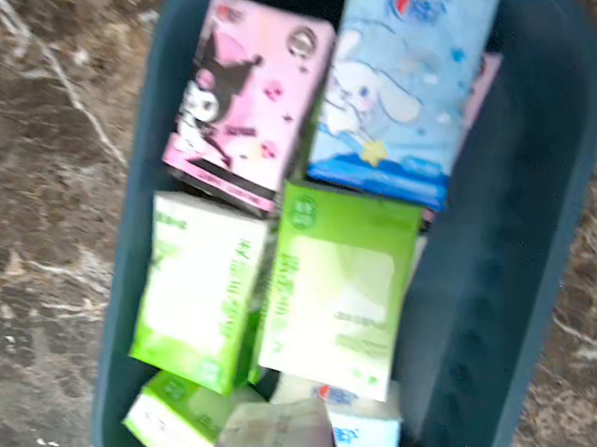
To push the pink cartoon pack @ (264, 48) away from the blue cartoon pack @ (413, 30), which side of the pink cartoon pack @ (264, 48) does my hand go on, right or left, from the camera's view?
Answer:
right
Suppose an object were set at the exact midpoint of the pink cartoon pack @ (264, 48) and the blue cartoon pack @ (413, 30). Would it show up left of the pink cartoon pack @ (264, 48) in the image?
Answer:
no
